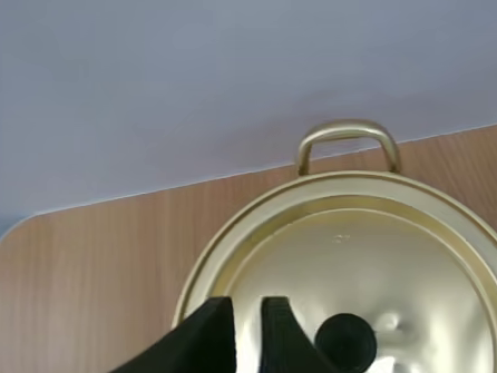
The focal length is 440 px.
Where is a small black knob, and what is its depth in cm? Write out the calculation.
Position in the image: (346, 339)
Edge pixels: (326, 320), (370, 364)
Apparent size = √((370 − 326)² + (364 − 320)²) = 62 px
True size ≈ 2.7 cm
Distance = focal length × true size ÷ apparent size = 440 × 2.7 ÷ 62 = 19.2 cm
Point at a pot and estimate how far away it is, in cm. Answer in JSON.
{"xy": [372, 245], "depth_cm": 21.3}
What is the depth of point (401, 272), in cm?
20.6
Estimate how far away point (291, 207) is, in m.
0.220
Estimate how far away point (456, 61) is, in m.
0.223
